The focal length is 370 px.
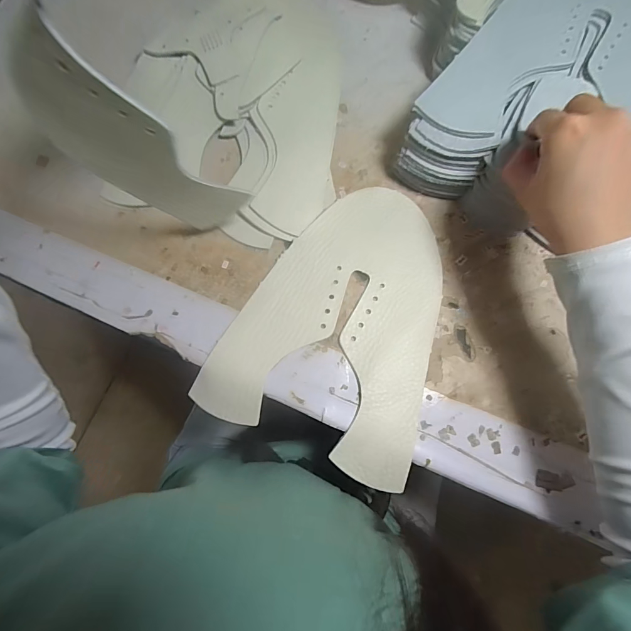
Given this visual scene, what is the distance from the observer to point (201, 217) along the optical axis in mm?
318

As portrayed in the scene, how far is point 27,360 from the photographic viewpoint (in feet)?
0.824

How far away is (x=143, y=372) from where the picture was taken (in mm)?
1212

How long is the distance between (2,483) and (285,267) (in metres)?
0.258

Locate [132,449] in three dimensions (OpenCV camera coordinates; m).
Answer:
(-0.584, 0.427, 1.187)

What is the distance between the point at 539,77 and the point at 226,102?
0.926ft

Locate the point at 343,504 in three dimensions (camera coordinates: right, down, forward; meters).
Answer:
(0.019, 0.132, 0.260)

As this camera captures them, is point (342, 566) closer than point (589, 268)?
Yes

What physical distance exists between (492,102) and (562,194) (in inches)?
5.31

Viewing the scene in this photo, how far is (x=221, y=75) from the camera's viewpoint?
361 mm

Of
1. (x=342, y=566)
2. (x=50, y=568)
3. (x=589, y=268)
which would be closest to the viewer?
(x=50, y=568)

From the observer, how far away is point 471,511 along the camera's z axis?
1.837ft

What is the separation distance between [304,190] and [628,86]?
0.947 feet

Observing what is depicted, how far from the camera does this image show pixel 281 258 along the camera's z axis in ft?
1.159

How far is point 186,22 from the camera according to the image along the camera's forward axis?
37.7 centimetres

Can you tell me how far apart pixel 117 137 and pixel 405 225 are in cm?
24.9

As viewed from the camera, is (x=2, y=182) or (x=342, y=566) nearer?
(x=342, y=566)

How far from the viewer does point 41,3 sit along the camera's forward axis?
15.3 cm

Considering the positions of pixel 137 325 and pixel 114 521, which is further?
pixel 137 325

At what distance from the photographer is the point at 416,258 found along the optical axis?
355mm

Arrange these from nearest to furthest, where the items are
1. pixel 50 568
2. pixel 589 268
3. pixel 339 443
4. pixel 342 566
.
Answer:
1. pixel 50 568
2. pixel 342 566
3. pixel 589 268
4. pixel 339 443

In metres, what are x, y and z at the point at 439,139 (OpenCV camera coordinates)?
(0.104, -0.148, 0.314)

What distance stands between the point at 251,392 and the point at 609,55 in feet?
1.409
